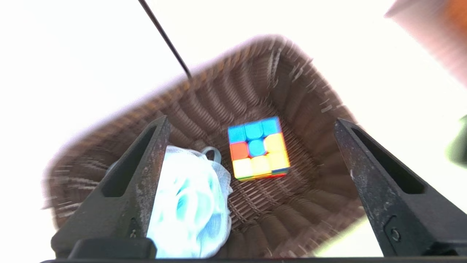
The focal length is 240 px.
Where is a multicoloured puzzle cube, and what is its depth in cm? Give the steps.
Pixel: (258, 151)
Edge pixels: (251, 122), (263, 177)
Size in pixels = sqrt((263 - 251)^2 + (177 - 122)^2) = 56 px
Real size ≈ 6.0 cm
Depth = focal length * real size / size in pixels = 240 * 6.0 / 56 = 25.7 cm
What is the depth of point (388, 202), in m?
0.080
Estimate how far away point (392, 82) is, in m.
0.328
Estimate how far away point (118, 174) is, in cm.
8.5
